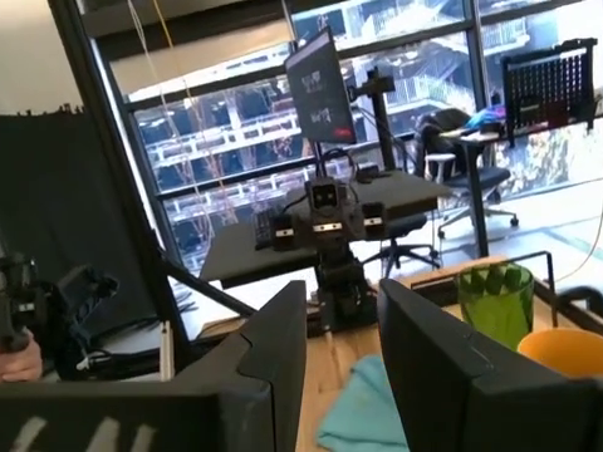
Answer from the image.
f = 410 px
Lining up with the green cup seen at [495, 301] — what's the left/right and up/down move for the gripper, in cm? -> right: 21.7 centimetres and down: 20.0 centimetres
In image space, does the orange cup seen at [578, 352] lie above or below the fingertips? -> below
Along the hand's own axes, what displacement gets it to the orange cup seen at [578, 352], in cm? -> right: 26.6 centimetres, down: 20.7 centimetres and forward: 24.6 centimetres
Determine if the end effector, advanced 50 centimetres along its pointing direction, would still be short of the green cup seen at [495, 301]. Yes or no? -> no
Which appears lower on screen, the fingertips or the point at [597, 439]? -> the point at [597, 439]
